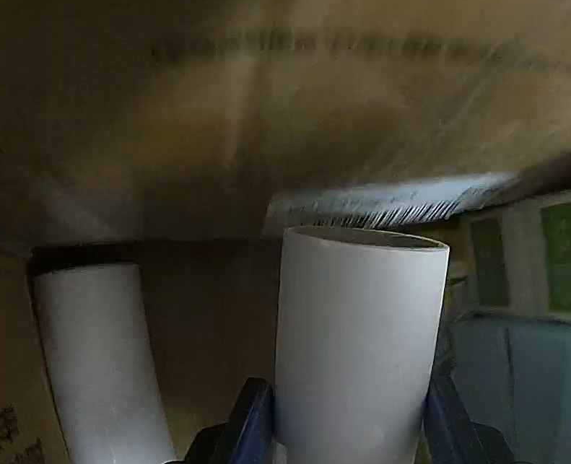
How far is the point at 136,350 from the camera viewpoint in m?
0.159

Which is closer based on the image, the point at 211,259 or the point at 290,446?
the point at 290,446

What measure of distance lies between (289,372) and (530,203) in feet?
0.310

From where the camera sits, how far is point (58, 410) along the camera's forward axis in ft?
0.467

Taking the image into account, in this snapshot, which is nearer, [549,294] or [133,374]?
[549,294]

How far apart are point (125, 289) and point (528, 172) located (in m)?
0.141

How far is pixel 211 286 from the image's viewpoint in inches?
7.43

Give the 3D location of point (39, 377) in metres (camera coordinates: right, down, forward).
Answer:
(-0.093, 0.050, 0.140)

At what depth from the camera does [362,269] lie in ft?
0.303

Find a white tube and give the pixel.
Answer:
(357,395)

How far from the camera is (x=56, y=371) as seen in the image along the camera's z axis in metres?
0.142

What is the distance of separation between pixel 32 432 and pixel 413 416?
124mm

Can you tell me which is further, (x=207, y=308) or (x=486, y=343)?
(x=207, y=308)

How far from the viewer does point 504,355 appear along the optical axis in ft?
0.448

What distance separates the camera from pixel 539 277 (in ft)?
0.419

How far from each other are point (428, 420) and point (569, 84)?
3.35 inches

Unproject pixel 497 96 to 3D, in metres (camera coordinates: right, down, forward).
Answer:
(0.034, -0.023, 0.065)

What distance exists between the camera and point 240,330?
0.617 ft
